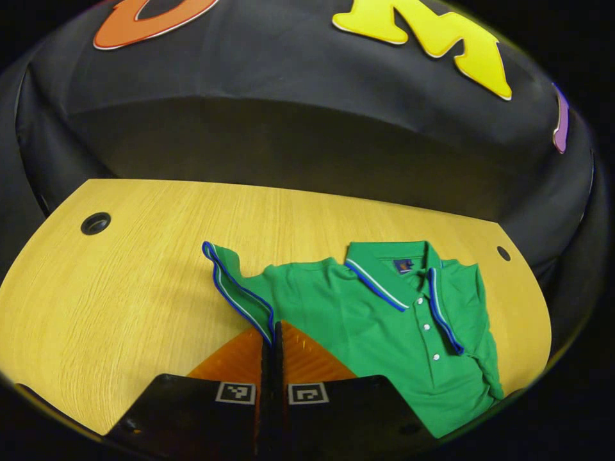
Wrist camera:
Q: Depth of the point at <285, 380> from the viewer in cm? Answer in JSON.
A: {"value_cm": 6.7}
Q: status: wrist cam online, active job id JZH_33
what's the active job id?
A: The active job id is JZH_33.
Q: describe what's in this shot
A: A gripper with orange fingers is at the sleeve of a green polo shirt laid on a light wood table, with black material and colourful letters behind it.
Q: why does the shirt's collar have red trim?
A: The collar trim isn't red, it's blue and white.
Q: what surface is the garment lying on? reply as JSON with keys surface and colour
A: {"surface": "wooden table", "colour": "light brown"}
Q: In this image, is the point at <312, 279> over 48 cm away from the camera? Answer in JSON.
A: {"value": false}
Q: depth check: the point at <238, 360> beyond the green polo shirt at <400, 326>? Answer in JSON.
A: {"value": false}
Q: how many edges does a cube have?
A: 12 edges
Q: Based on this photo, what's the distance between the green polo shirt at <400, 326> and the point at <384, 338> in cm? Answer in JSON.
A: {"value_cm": 2.6}
